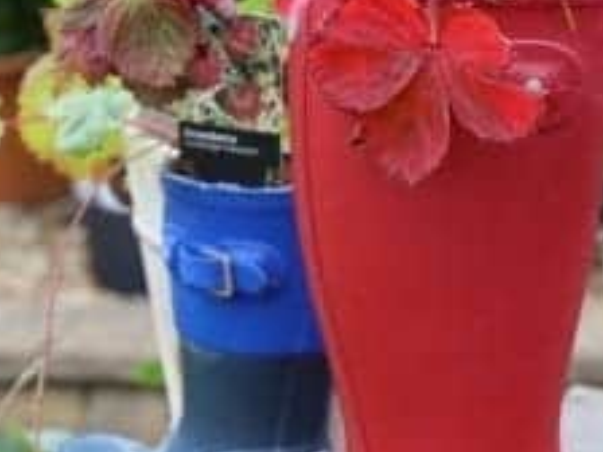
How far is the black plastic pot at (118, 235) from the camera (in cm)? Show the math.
Endpoints: (102, 188), (120, 295)
True size ≈ 8.3 cm
Size in the image = √((120 - 102)² + (295 - 188)²) = 109 px
Focal length ≈ 4210 px
Depth = focal length · true size / size in the image = 4210 · 8.3 / 109 = 320.6 cm
